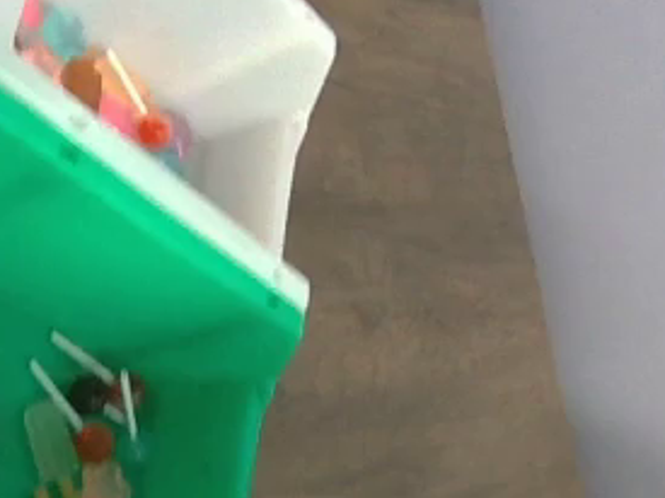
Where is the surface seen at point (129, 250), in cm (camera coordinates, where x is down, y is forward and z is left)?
(0.0, 27.6, 6.0)

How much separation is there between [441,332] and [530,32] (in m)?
0.31

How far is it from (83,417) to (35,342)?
3.1cm

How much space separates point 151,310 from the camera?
30.7 cm

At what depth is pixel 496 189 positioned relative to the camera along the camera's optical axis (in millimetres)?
700

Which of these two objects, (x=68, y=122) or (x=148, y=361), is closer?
(x=68, y=122)

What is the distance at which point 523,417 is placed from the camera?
65.5cm

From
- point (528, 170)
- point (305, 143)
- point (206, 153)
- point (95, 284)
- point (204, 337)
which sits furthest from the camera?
point (528, 170)

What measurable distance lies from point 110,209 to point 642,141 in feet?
1.87

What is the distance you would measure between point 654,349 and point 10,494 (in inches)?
22.16

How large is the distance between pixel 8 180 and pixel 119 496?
0.13m

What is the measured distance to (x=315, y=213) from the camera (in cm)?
49.4

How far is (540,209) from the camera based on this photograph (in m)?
0.78

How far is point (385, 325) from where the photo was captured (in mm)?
528

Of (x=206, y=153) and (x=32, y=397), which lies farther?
(x=206, y=153)

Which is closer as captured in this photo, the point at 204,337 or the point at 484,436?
the point at 204,337

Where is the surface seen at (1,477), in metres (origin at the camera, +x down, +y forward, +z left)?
(0.073, 0.288, 0.106)

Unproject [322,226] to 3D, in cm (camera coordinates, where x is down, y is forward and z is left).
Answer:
(-1.1, 49.8, 0.6)

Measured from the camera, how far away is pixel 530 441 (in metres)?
0.65

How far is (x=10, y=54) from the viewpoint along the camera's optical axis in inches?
9.26

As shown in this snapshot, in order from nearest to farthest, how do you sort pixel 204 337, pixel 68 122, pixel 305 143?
pixel 68 122
pixel 204 337
pixel 305 143

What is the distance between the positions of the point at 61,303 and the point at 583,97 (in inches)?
21.79

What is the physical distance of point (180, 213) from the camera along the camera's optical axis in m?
0.28
